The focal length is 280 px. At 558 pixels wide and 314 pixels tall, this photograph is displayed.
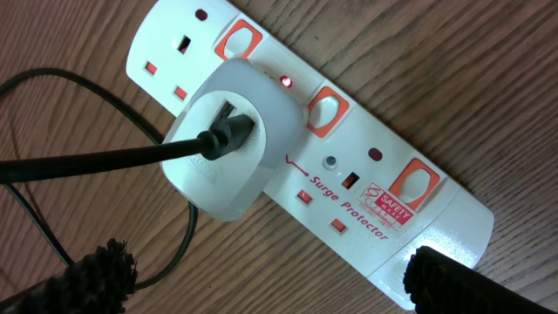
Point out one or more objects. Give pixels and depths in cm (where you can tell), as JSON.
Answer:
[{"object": "cable", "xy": [104, 161]}, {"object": "strip", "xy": [418, 217], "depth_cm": 13.2}, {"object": "white adapter", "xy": [253, 174], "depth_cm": 11.7}, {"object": "small red light", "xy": [285, 82]}]

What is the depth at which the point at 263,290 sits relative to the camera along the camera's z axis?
7.75 inches

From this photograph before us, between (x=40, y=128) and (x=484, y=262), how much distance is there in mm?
318

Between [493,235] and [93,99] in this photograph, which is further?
[93,99]

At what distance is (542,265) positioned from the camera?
5.74 inches

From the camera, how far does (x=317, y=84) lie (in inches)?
5.37

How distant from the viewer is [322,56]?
0.153 metres

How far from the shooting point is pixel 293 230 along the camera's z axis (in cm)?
18.1

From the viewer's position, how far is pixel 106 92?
19.6cm

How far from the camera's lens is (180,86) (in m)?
0.151

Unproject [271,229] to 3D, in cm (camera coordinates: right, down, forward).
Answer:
(-0.3, 4.8, 18.5)

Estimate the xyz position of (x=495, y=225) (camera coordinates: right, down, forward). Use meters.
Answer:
(0.116, 0.037, 0.148)

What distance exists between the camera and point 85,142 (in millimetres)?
212

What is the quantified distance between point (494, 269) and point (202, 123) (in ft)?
0.561

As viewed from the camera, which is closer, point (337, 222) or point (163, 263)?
point (337, 222)

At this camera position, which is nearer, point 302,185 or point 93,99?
point 302,185

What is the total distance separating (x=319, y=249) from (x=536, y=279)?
11.4 centimetres

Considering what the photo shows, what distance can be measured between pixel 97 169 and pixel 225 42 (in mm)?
97
